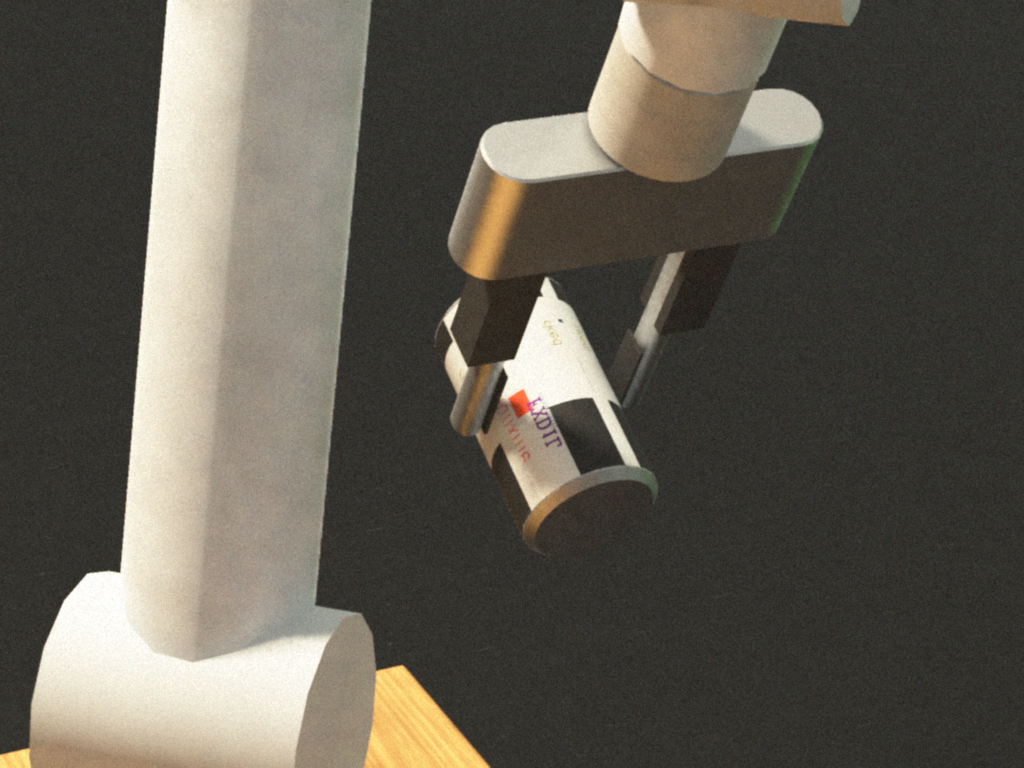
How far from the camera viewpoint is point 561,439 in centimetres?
128.8

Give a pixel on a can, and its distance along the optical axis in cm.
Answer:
(560, 436), 128.9 cm

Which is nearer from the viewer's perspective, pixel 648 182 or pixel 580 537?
pixel 648 182

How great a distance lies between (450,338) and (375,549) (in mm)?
1387

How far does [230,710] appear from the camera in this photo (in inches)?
35.05

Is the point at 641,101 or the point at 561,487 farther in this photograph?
the point at 561,487

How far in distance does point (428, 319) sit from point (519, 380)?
6.210 feet

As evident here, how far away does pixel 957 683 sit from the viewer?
251.6 cm

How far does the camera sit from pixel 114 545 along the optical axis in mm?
2707

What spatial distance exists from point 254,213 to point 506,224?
0.309 metres

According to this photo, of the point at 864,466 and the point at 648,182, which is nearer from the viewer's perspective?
the point at 648,182

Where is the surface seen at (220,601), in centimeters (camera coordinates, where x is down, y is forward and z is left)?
(6.8, 89.6, 9.1)

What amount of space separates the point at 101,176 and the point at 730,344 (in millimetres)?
880

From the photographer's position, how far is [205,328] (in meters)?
0.883

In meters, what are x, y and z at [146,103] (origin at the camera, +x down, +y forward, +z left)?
(-0.371, 3.812, 0.483)

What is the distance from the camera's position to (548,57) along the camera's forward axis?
13.190 ft

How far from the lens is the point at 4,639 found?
100.23 inches

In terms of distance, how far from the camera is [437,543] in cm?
272.6
